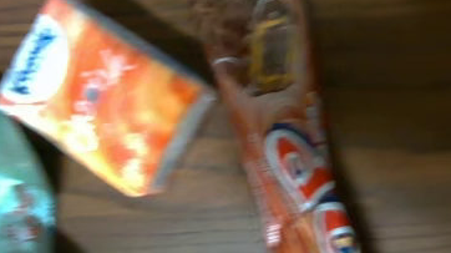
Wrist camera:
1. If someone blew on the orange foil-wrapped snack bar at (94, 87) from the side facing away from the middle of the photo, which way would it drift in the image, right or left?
right
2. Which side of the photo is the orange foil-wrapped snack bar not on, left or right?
right
